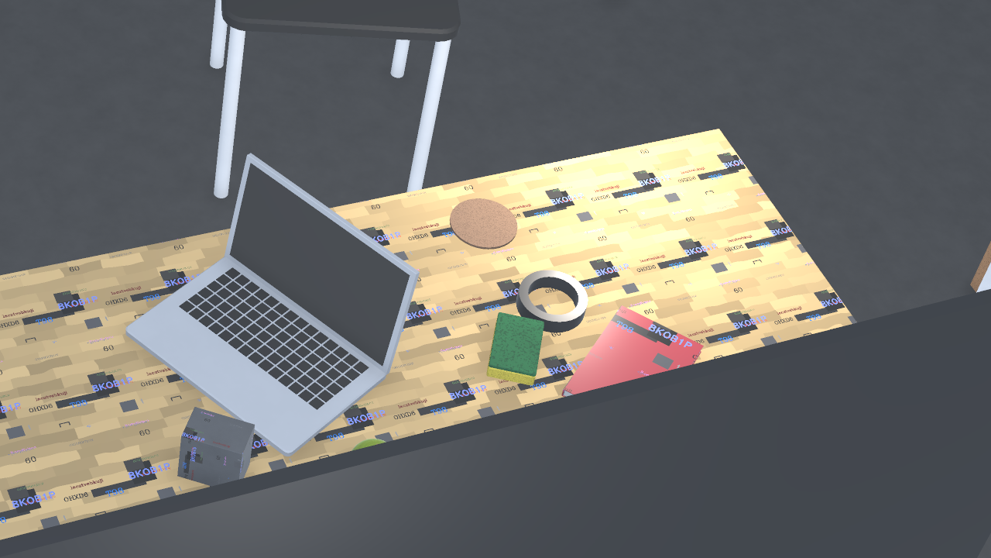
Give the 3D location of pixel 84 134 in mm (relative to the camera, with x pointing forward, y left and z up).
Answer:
(4285, 815, 287)

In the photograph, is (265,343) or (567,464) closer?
(567,464)

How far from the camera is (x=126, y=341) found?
302.6 cm

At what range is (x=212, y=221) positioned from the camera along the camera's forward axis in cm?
418.0

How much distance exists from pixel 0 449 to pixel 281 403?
1.258 ft

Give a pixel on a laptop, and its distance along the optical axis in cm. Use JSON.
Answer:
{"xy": [284, 314], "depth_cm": 309.4}

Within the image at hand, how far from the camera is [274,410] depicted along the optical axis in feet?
9.744

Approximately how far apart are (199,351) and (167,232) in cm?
115.7

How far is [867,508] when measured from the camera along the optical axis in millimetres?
2879

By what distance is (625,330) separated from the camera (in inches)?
125.22

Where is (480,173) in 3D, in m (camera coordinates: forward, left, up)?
(4.398, 0.031, 0.215)

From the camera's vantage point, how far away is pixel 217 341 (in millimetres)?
3038

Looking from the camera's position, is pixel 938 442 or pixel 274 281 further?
pixel 274 281

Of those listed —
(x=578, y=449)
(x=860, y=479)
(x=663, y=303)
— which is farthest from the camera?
(x=663, y=303)

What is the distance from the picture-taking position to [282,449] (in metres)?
2.927

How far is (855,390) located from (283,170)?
75.61 inches

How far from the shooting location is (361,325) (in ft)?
9.967

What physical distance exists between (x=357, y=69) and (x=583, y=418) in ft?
7.417
